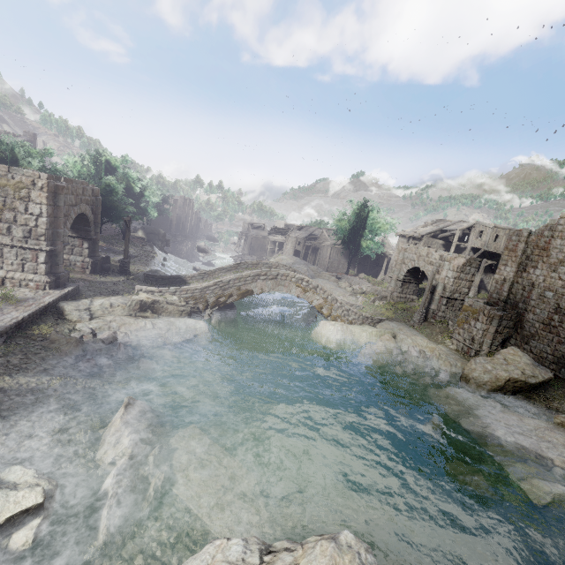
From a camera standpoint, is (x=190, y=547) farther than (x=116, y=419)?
No

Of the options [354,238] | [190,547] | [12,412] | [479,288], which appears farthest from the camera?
[354,238]

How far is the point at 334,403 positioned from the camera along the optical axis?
14508 millimetres

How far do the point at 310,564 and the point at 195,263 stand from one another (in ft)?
159

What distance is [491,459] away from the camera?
11.7m

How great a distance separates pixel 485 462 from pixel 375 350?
9.00 m

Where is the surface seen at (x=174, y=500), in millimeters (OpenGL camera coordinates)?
(-3065, -6194, -8008)

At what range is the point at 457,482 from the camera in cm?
1054

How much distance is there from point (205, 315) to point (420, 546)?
55.2ft

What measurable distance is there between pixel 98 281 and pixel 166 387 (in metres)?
11.9

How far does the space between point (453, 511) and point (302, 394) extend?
7426 millimetres

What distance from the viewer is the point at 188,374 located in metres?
14.2

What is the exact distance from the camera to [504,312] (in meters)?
19.4

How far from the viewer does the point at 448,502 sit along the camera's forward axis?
9703 millimetres

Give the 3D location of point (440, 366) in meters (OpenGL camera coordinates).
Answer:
(10.43, -5.55, -18.59)

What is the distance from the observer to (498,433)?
12.3 metres

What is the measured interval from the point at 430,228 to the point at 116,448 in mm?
41650

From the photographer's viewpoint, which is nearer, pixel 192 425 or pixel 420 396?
pixel 192 425

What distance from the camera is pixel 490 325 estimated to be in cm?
1923

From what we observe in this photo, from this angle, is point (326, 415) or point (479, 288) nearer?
point (326, 415)

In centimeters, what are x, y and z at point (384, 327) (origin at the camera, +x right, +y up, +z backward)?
(863, -385, -2392)

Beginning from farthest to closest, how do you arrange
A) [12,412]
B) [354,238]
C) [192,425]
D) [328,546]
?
[354,238]
[192,425]
[12,412]
[328,546]

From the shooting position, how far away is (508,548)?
841cm
